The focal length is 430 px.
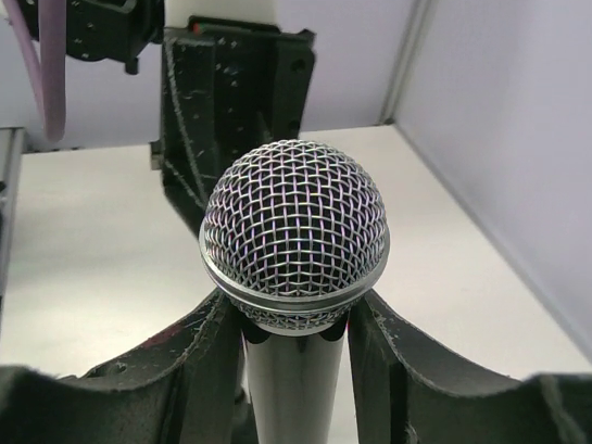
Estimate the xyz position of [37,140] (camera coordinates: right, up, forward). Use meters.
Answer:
(-0.459, 0.145, 0.766)

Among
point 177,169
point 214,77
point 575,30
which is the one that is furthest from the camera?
point 575,30

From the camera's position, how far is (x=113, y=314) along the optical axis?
0.518 m

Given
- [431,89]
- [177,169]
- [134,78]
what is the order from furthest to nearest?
1. [431,89]
2. [134,78]
3. [177,169]

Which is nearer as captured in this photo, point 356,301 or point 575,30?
point 356,301

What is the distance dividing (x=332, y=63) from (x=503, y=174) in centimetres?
39.2

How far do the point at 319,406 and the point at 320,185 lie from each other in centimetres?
9.9

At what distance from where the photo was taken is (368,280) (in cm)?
10.9

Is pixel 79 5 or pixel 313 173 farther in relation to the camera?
pixel 79 5

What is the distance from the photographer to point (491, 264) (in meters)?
0.662

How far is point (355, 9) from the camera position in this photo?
78.8 cm

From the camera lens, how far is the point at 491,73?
697 millimetres

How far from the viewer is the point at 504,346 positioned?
0.555 meters

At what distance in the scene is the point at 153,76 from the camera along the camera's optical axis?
75.7 centimetres

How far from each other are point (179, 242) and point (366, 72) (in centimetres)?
54.3

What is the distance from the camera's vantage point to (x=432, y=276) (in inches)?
24.75

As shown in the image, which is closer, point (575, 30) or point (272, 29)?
point (272, 29)

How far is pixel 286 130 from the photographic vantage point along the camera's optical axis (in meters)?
0.236

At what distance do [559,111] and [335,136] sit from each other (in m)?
0.402

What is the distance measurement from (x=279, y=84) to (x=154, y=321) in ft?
1.275

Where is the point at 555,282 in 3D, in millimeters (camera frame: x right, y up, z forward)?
(398, -93, 633)

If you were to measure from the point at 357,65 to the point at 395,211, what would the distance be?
0.342 m

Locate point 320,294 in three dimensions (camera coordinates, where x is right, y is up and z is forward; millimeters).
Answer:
(6, -18, 105)
